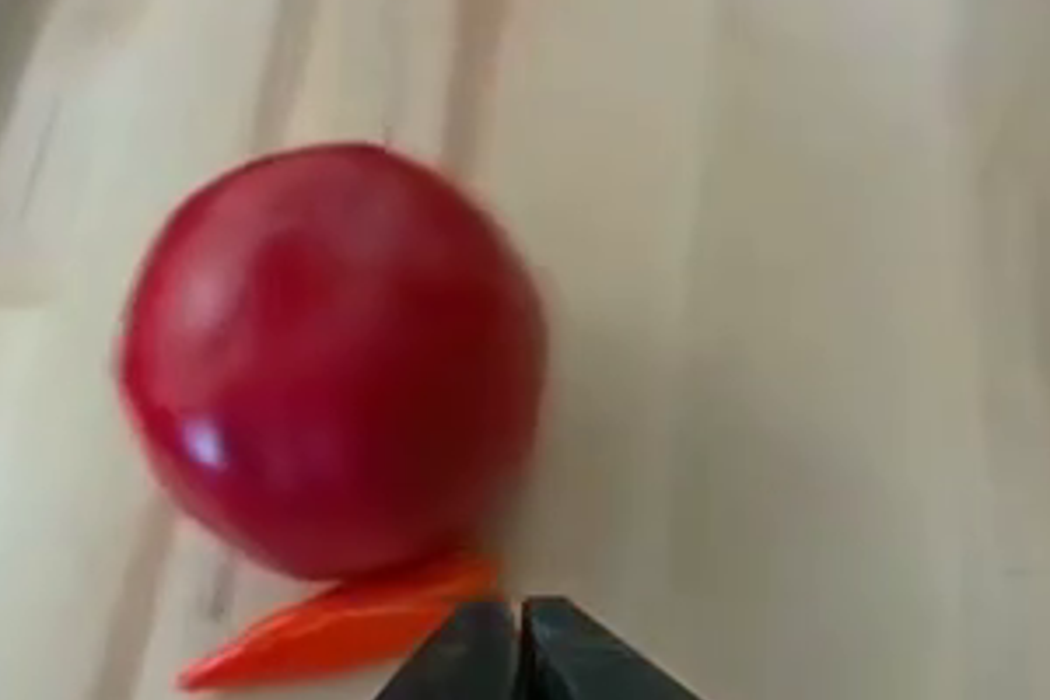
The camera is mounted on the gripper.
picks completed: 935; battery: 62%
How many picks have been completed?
935 picks have been completed.
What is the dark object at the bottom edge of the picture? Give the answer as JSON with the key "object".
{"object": "gripper"}
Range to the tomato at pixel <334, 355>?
approx. 15.7 cm
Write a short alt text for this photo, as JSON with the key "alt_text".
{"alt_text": "A shiny, round red object beside a pointed orange-red piece on a pale wooden surface, with dark gripper tips below."}
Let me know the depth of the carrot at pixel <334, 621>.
approx. 18.7 cm
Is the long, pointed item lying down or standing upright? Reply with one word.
Lying
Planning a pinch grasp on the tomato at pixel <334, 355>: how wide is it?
approx. 6.5 cm
